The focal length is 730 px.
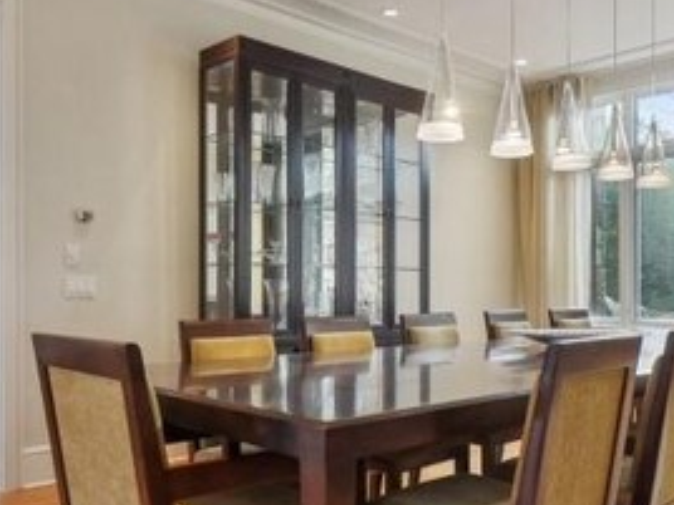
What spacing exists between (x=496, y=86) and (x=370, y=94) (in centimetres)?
203

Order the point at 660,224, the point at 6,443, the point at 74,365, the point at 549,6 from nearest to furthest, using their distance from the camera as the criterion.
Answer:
the point at 74,365 → the point at 6,443 → the point at 549,6 → the point at 660,224

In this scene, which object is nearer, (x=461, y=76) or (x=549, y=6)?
(x=549, y=6)

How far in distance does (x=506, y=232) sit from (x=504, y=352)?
384 cm

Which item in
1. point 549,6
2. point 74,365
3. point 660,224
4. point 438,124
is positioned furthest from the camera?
point 660,224

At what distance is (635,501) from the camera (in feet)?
6.28

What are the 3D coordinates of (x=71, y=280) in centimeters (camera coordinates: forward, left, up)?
(392, 136, -16)

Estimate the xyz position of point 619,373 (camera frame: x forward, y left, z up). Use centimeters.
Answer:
(167, -68, -29)

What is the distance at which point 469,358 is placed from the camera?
2.68 meters

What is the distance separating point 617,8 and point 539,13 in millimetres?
508

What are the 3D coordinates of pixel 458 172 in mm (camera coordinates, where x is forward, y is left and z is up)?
(6128, -1053, 668)

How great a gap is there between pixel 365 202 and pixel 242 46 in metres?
1.31

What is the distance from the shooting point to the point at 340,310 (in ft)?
15.3

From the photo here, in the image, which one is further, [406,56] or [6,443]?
[406,56]

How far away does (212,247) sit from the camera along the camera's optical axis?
433 cm

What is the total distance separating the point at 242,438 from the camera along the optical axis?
166cm

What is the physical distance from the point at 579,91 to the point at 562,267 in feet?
4.98

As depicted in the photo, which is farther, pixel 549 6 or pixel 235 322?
pixel 549 6

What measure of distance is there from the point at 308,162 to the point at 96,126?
1208 millimetres

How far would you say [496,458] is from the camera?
2743 millimetres

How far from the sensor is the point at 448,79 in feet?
8.72

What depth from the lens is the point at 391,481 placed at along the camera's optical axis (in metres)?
2.68

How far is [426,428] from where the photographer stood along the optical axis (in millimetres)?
1610
